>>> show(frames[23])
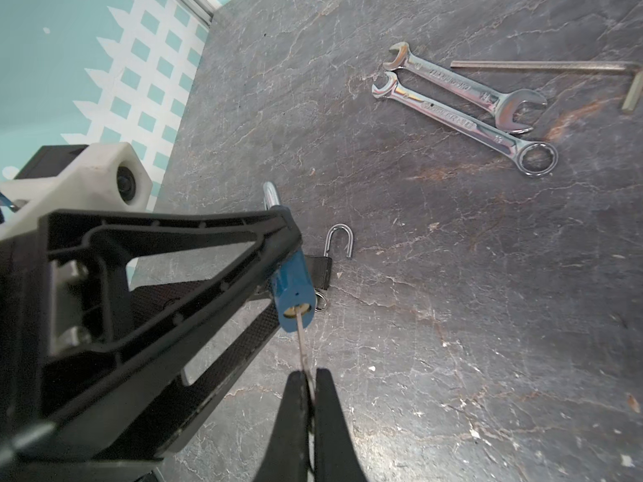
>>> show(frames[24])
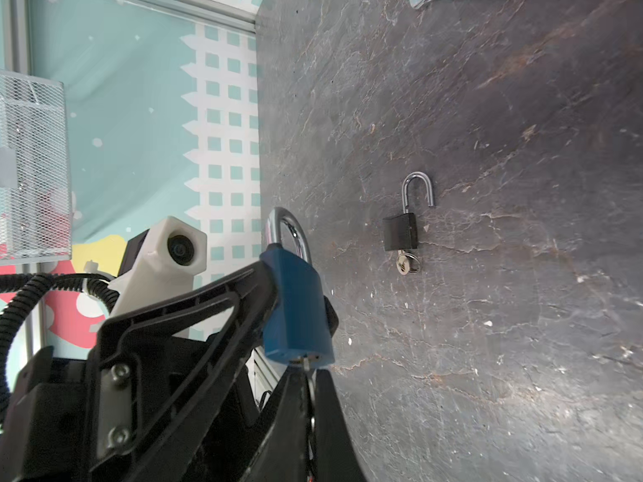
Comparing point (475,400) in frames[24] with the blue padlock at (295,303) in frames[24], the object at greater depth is point (475,400) in frames[24].
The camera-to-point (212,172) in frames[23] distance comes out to 43 centimetres.
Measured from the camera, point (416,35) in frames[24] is 23 centimetres away.
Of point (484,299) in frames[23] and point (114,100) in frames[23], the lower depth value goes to point (484,299) in frames[23].
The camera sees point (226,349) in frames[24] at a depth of 9 centimetres.
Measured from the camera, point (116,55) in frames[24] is 54 centimetres away.
